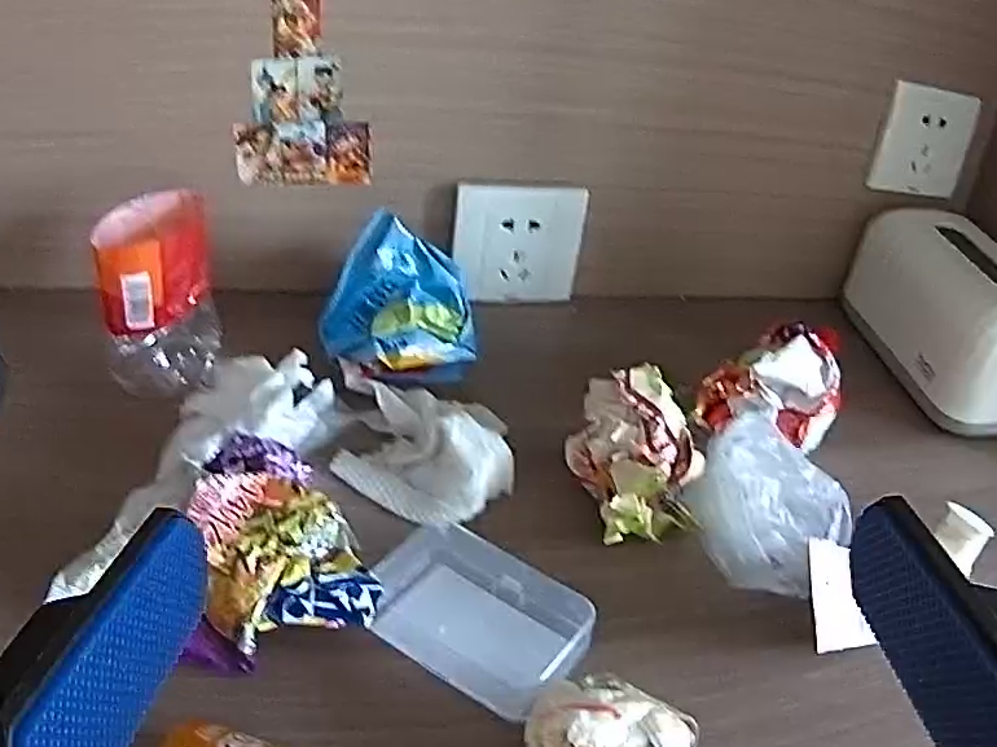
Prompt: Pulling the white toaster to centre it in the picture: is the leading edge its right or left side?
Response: left

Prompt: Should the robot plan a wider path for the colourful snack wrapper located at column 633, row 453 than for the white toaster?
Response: no

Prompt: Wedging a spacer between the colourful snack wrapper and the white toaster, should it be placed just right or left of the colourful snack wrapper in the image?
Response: right

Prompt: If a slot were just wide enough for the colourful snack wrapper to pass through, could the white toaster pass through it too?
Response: no

